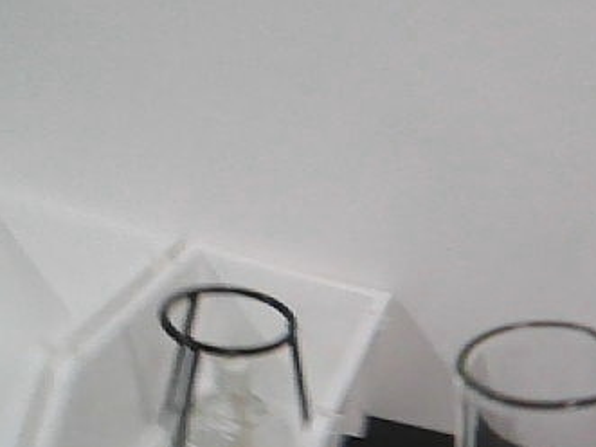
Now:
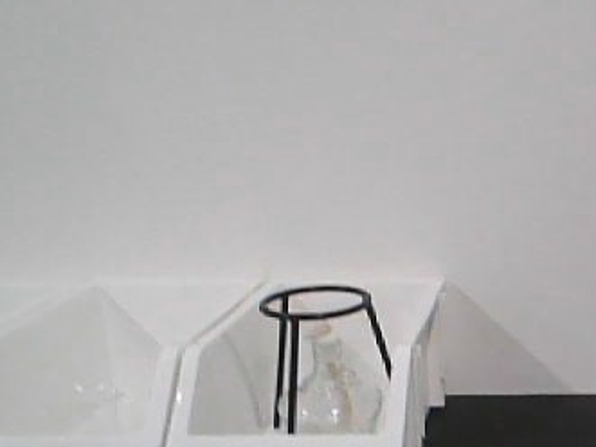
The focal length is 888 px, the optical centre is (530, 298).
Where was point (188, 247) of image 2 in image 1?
[101, 187]
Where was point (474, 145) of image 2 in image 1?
[460, 161]
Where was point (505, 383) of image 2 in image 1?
[432, 416]
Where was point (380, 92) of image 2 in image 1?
[365, 74]
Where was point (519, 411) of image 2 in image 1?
out of view
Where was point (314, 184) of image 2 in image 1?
[264, 156]
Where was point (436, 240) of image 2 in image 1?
[392, 252]
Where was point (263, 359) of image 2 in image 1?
[161, 349]
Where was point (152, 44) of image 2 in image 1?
out of view
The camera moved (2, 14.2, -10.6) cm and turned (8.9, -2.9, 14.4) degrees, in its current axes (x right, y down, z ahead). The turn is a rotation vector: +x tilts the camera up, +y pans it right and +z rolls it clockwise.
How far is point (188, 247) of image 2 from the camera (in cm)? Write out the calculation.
In image 1: (101, 187)
Lens distortion: small
With the camera's turn undone = (101, 187) rotated by (-8.9, 2.9, -14.4) degrees = (157, 427)
Parallax in y = 427 - 247 = 180 px
Pixels from centre = 427 - 298 = 129 px
Depth = (focal length × move down - pixels from centre × move ahead) / parallax = (888 × 14.2 - 129 × (-10.6)) / 180 = (12609.6 - (-1367.4)) / 180 = 13977 / 180 = 77.7 cm
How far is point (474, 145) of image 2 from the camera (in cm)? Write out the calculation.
In image 1: (460, 161)
Lens distortion: small
With the camera's turn undone = (460, 161) rotated by (-8.9, 2.9, -14.4) degrees = (491, 315)
Parallax in y = 315 - 145 = 170 px
Pixels from centre = 315 - 298 = 17 px
Depth = (focal length × move down - pixels from centre × move ahead) / parallax = (888 × 14.2 - 17 × (-10.6)) / 170 = (12609.6 - (-180.2)) / 170 = 12789.8 / 170 = 75.2 cm
